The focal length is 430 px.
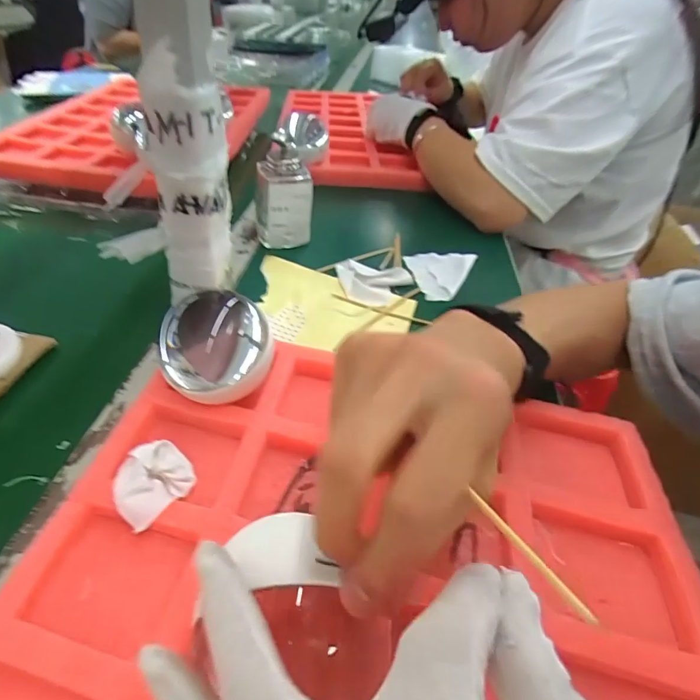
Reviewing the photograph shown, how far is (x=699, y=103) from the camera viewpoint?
1.935 feet

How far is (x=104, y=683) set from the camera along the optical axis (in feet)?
0.61

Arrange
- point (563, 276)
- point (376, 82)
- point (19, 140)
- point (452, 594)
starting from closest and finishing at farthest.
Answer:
point (452, 594) → point (19, 140) → point (563, 276) → point (376, 82)

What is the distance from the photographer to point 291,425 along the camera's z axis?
0.29 m

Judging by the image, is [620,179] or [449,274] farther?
[620,179]

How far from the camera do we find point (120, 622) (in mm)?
205

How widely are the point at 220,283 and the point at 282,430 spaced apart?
0.560ft

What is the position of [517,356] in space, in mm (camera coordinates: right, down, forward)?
(87, 2, 246)

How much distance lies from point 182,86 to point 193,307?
0.15m

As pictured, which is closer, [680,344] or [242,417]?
[242,417]

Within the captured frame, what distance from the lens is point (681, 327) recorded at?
0.34 meters

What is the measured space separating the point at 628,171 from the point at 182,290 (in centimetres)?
62.4

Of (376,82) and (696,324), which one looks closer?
(696,324)

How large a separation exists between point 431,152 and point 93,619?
0.60 m

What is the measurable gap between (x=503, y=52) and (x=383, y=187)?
1.079 feet

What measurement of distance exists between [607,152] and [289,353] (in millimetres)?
485

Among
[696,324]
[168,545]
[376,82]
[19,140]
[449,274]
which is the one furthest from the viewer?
[376,82]

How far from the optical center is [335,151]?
0.70m

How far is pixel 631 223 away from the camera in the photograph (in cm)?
68.5

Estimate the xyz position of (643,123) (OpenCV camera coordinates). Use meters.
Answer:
(0.368, -0.292, 0.572)

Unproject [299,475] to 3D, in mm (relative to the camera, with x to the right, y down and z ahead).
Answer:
(-34, 76, 278)

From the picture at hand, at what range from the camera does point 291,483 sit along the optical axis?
273 millimetres

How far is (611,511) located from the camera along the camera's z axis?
276mm
